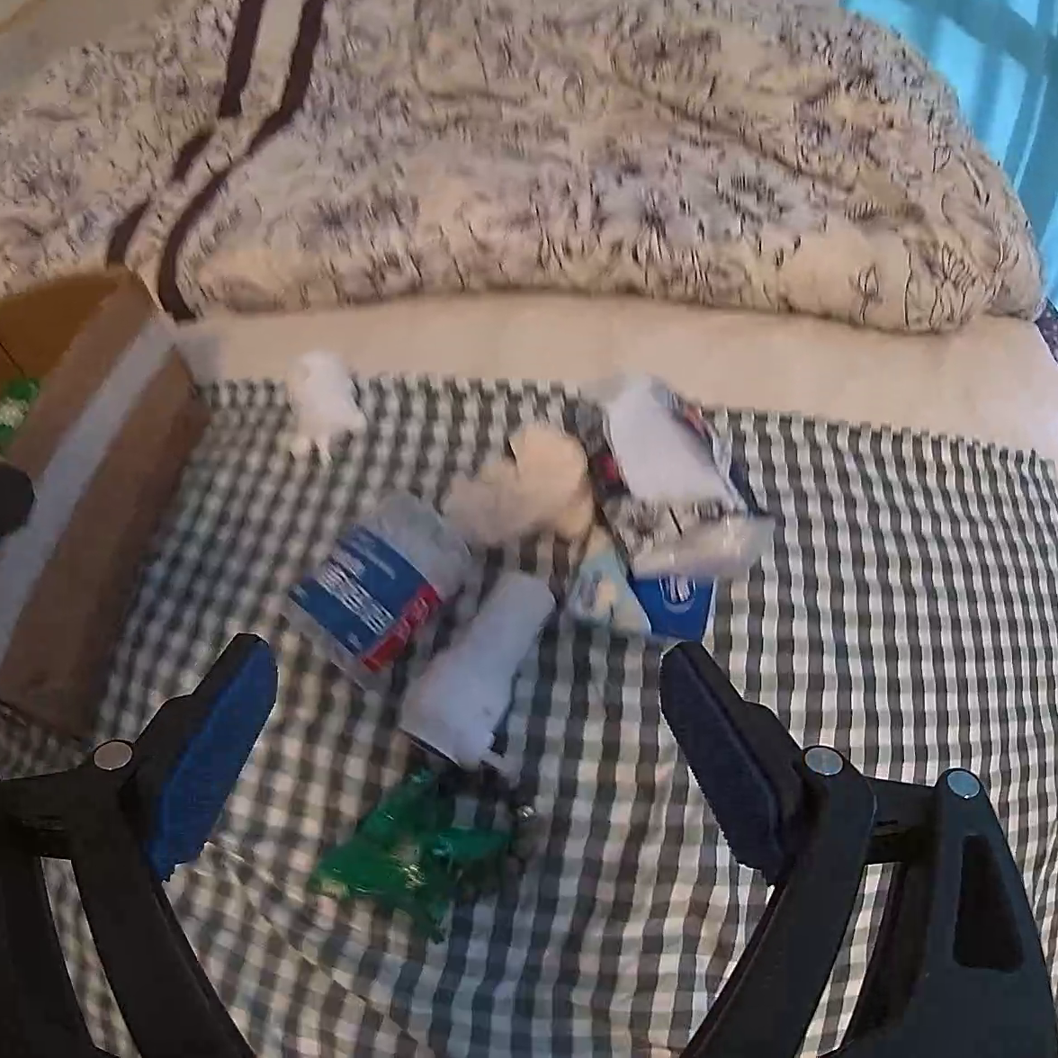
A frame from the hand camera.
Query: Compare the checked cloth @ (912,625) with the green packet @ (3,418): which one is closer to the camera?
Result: checked cloth
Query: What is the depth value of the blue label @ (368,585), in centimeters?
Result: 25.2
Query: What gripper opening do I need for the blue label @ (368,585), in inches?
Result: 2.0
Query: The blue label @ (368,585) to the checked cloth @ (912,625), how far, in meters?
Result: 0.313
